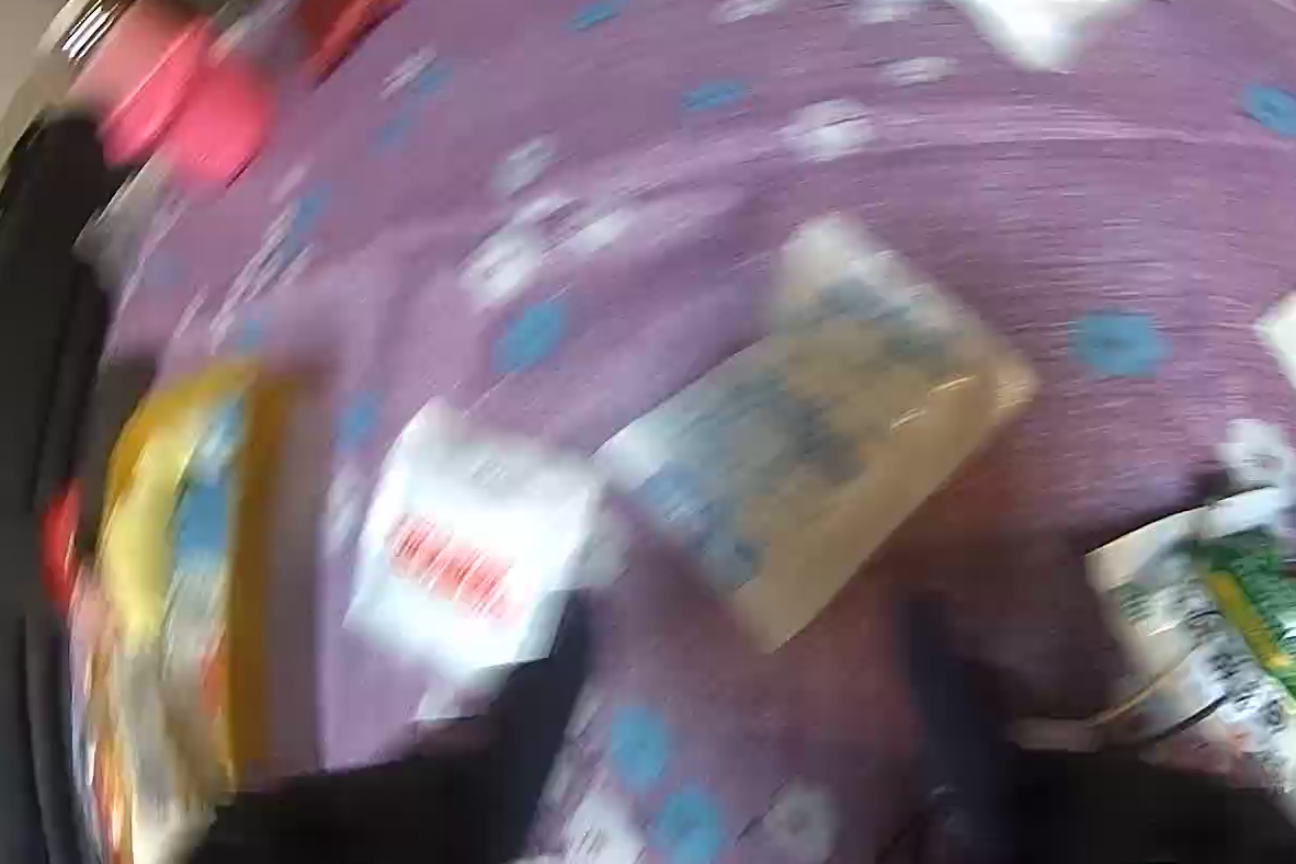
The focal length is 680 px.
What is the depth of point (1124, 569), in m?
0.13
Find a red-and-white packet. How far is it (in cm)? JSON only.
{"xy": [474, 545], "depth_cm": 18.9}
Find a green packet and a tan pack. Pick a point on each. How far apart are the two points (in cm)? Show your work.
Green packet: pixel (1247, 622), depth ≈ 11.5 cm
Tan pack: pixel (808, 435), depth ≈ 17.6 cm
Difference in the image plane ≈ 10.4 cm
Depth difference = 17.6 - 11.5 = 6.1 cm
Total distance = √(difference in the image plane² + depth difference²) = √(10.4² + 6.1²) = 12.1 cm
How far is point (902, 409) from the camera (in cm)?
17.1
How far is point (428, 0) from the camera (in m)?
0.32
